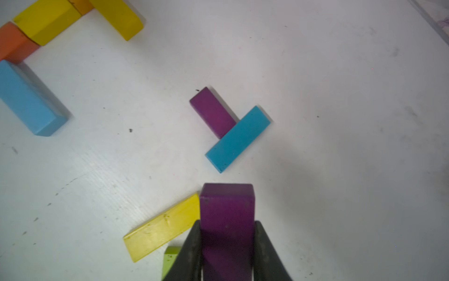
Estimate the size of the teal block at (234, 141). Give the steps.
Physical span ≈ 9.0 cm
Edges: (212, 164), (263, 113)
Apparent span = √((263 - 212)² + (164 - 113)²) = 72 px
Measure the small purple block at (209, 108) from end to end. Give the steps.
Physical span ≈ 5.9 cm
Edges: (197, 93), (228, 131)
Apparent span = √((228 - 197)² + (131 - 93)²) = 49 px
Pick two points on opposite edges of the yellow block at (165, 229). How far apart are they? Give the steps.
Physical span ≈ 2.9 cm
Edges: (157, 216), (172, 239)
Apparent span = √((172 - 157)² + (239 - 216)²) = 27 px
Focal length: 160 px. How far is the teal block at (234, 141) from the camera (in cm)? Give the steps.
Depth = focal length · physical span / apparent span = 160 · 9.0 / 72 = 20.0 cm
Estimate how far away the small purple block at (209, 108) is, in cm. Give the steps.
Depth = focal length · physical span / apparent span = 160 · 5.9 / 49 = 19.3 cm
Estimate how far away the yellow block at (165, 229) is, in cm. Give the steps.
Depth = focal length · physical span / apparent span = 160 · 2.9 / 27 = 17.2 cm
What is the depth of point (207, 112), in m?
0.199
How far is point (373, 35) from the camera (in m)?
0.268
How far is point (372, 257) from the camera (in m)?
0.220
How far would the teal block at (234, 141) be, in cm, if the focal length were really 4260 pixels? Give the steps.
Depth = focal length · physical span / apparent span = 4260 · 9.0 / 72 = 532.5 cm
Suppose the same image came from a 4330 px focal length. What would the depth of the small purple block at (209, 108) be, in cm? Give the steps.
Depth = focal length · physical span / apparent span = 4330 · 5.9 / 49 = 521.4 cm
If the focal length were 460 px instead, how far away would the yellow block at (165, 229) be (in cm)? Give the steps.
Depth = focal length · physical span / apparent span = 460 · 2.9 / 27 = 49.4 cm
